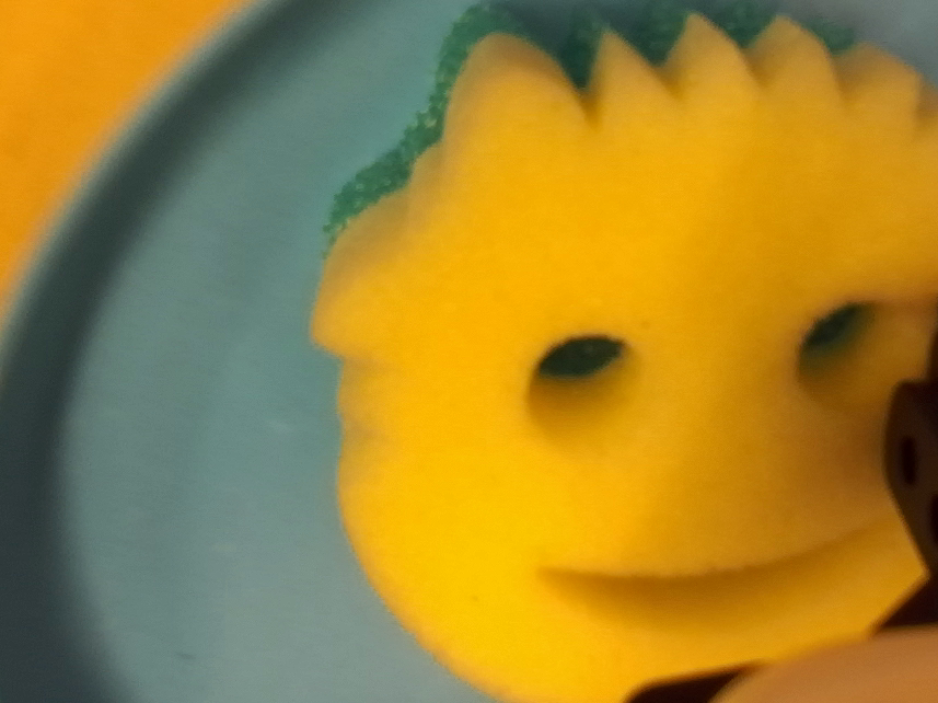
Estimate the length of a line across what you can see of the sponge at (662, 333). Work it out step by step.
Physical size ~ 10.1 cm
Edges: (498, 699), (801, 26)
Apparent size = sqrt((801 - 498)**2 + (699 - 26)**2) = 738 px
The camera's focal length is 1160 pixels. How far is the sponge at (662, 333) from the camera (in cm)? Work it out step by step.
Depth = focal length * physical size / apparent size = 1160 * 10.1 / 738 = 15.9 cm
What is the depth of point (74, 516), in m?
0.184
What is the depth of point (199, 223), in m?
0.164
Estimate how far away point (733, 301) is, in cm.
14.6
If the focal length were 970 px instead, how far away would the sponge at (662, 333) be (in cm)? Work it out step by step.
Depth = focal length * physical size / apparent size = 970 * 10.1 / 738 = 13.3 cm
